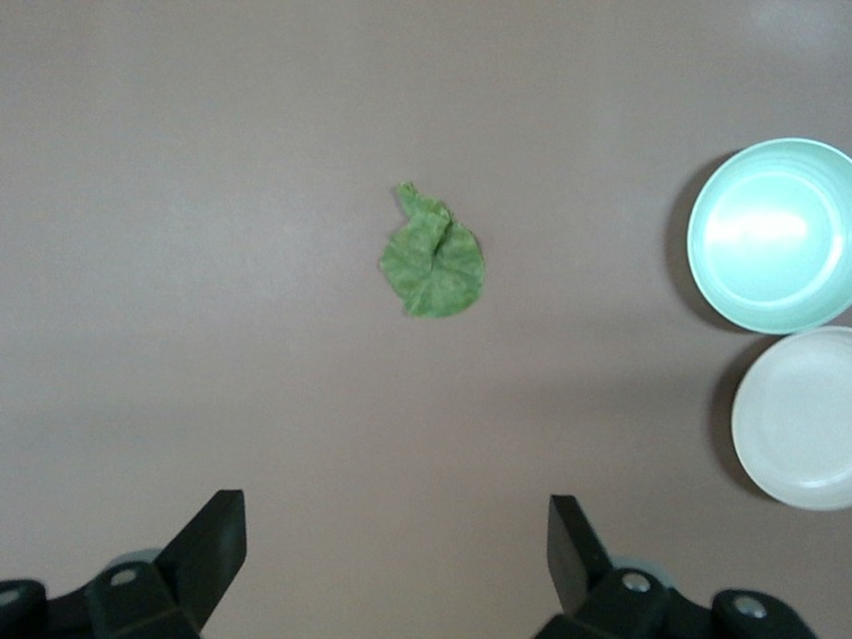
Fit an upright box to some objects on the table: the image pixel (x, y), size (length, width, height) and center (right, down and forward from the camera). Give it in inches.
green leaf: [435, 265]; [5.4, 4.0, 0.7]; [-0.1, -2.6, 21.7] in

